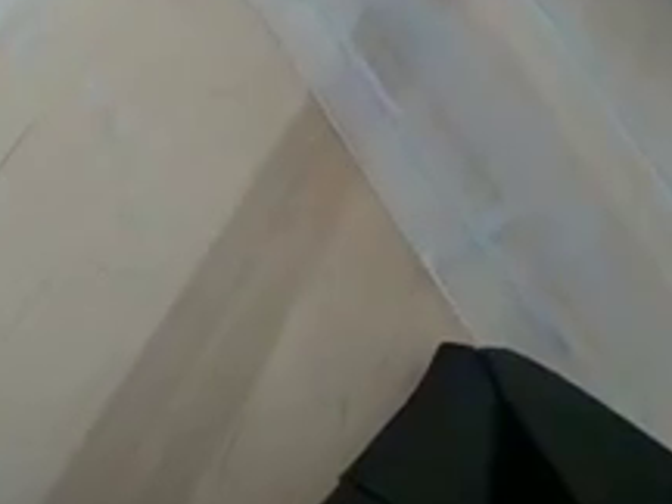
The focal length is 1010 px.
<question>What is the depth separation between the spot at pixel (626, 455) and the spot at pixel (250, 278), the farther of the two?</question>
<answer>0.029 m.</answer>
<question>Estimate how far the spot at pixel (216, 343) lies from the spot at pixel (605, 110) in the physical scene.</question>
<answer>0.055 m.</answer>
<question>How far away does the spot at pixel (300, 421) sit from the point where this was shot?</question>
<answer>0.106 m.</answer>
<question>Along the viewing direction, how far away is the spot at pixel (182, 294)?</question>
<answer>0.104 m.</answer>
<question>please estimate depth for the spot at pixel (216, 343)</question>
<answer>0.104 m.</answer>
